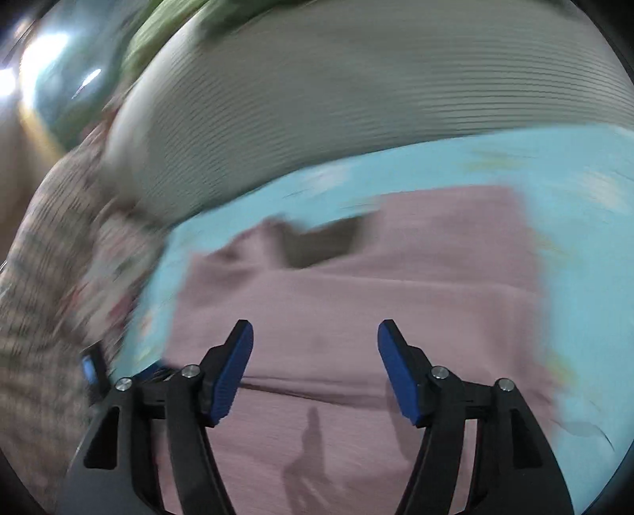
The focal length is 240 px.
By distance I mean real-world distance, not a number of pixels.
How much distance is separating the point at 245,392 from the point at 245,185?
13.30 inches

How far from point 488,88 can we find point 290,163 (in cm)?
30.9

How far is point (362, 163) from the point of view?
273mm

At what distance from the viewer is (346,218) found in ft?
0.755

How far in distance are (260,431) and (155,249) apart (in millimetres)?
521

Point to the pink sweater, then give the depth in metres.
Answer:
(356, 317), 0.185 metres

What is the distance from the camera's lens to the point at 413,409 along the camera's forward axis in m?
0.065

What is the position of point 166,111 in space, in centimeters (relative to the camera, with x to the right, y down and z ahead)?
(-25.8, -25.7, 30.4)

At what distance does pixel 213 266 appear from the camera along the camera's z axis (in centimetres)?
30.6

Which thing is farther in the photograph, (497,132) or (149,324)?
(149,324)

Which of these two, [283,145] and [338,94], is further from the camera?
[283,145]

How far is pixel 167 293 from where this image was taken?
370mm

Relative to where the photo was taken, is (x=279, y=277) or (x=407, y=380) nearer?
(x=407, y=380)

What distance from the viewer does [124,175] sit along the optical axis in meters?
0.445

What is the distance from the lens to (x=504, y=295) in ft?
0.411

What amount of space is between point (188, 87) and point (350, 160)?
0.922 feet

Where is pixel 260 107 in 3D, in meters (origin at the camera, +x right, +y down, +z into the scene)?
(-0.079, -0.218, 0.290)

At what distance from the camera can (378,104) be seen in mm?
256
